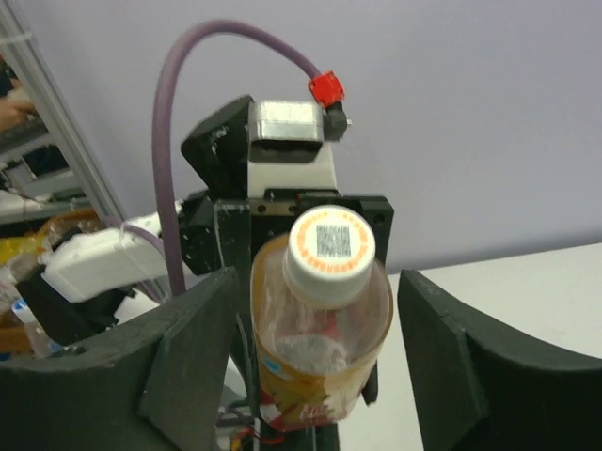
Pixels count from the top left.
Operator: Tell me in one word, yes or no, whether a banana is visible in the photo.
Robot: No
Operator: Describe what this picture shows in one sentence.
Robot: A bottle with a white cap stands in front of a robotic arm with a purple cable, with dark gripper fingers on either side, a pale surface to the right and blurry cluttered shelves on the left.
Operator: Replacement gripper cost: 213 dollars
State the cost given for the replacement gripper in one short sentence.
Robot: The replacement gripper costs 213 dollars.
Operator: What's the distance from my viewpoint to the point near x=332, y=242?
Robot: 13.4 cm
